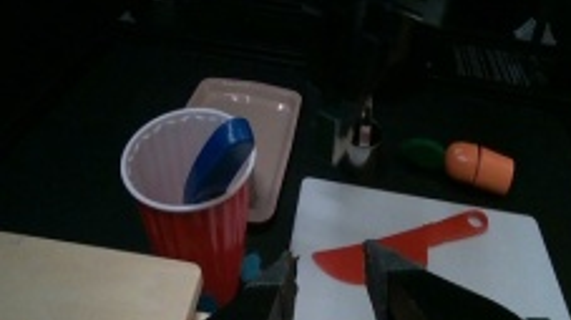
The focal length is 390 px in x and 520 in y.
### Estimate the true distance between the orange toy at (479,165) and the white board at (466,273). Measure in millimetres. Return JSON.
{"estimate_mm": 98}

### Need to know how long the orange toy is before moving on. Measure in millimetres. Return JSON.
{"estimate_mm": 69}

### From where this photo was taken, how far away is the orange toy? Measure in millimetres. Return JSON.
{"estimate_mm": 404}

